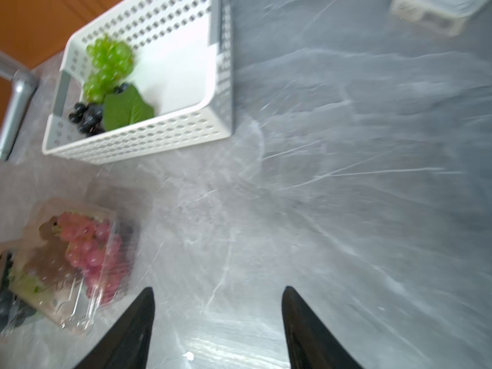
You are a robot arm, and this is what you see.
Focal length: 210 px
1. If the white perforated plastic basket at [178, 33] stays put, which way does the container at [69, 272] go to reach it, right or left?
right
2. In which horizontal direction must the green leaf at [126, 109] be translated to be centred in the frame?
right
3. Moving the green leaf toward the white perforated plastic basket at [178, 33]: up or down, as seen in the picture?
up
